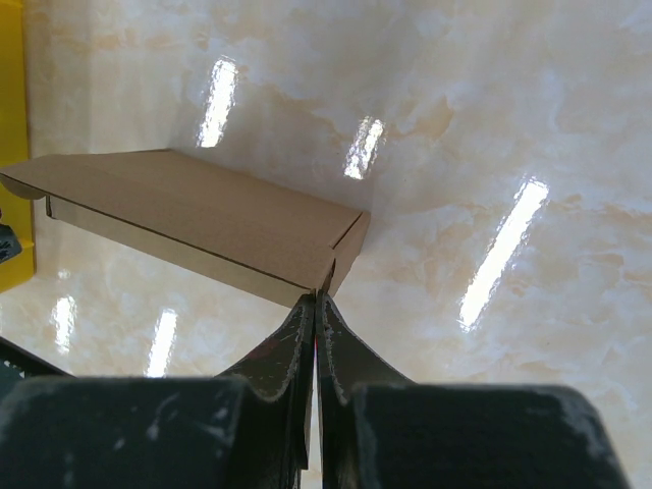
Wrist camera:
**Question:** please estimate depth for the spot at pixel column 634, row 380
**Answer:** 21.1 centimeters

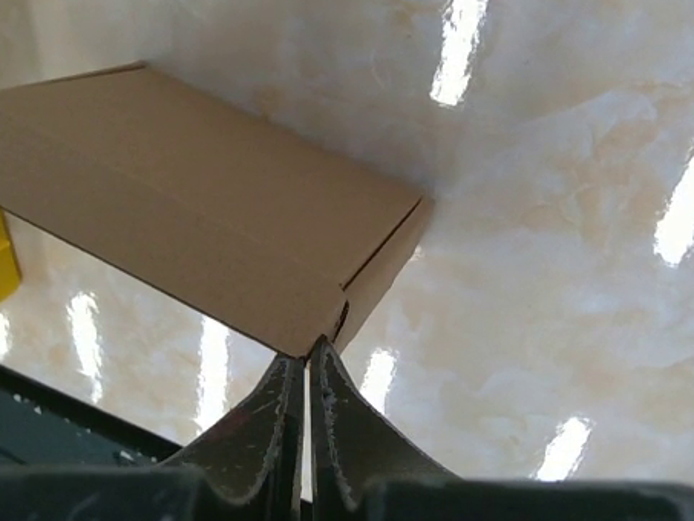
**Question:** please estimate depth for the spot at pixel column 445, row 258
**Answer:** 23.2 centimeters

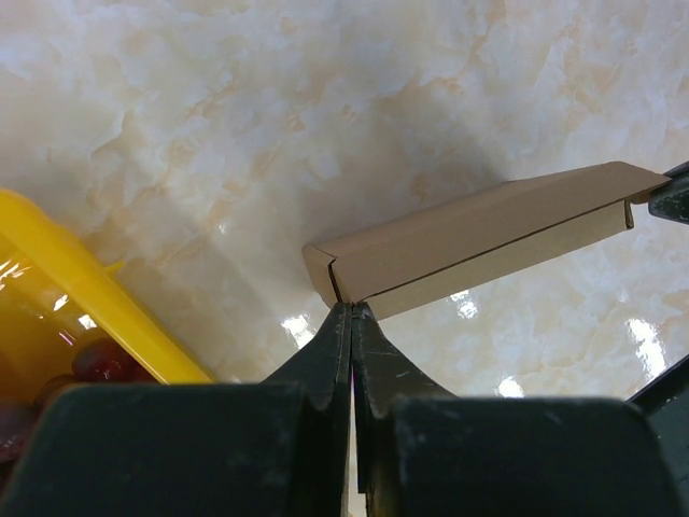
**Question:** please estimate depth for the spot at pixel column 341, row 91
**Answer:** 22.5 centimeters

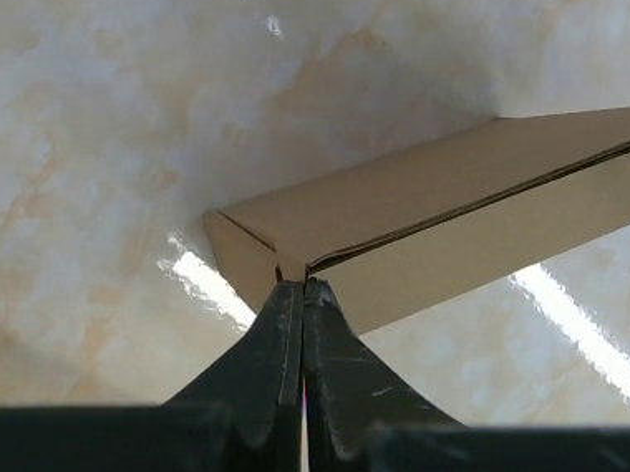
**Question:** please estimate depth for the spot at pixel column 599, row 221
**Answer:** 18.2 centimeters

